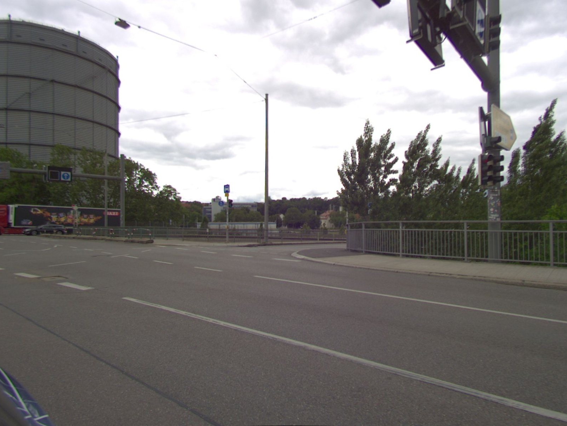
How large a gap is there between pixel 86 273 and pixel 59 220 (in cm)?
4673

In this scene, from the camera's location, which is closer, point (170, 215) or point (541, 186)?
point (541, 186)

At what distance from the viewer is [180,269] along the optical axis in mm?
11242

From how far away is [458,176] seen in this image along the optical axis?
1003 inches

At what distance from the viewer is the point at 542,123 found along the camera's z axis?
65.7 ft

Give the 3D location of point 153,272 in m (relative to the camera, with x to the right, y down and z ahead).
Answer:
(-3.92, 1.75, 10.82)

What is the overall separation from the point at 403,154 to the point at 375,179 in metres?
5.65

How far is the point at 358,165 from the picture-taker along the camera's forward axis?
1639 cm

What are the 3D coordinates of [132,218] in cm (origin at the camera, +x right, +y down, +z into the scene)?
(-2633, 102, 6240)

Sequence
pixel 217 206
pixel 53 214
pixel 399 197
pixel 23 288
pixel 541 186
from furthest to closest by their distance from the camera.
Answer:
pixel 53 214 > pixel 217 206 > pixel 541 186 > pixel 399 197 > pixel 23 288

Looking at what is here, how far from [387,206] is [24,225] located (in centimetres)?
4945

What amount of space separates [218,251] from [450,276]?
1313cm

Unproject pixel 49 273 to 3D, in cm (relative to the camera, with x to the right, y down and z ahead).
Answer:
(-715, 180, 1101)

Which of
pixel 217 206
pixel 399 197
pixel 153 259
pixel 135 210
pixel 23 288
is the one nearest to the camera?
pixel 23 288

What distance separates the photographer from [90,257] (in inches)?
626

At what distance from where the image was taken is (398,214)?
17404mm

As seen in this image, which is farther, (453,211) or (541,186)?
(453,211)

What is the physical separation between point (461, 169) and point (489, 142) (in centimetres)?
1689

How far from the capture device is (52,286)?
866 cm

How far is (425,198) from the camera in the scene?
21.4 meters

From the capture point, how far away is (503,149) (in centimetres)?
1111

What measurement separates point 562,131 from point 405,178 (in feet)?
29.2

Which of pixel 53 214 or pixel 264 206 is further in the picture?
pixel 53 214
